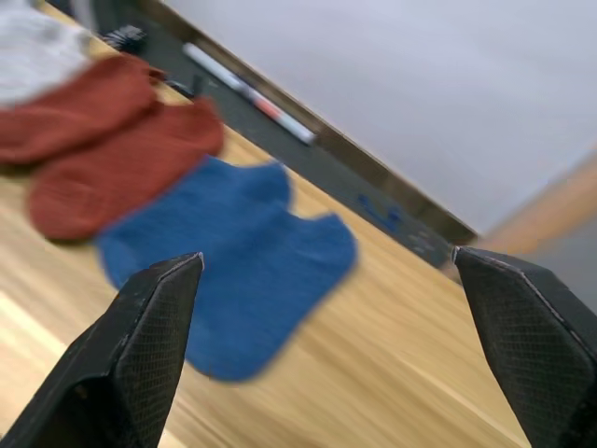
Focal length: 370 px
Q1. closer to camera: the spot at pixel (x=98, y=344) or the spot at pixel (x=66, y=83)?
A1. In the comparison between the spot at pixel (x=98, y=344) and the spot at pixel (x=66, y=83), the closer to the camera is the spot at pixel (x=98, y=344).

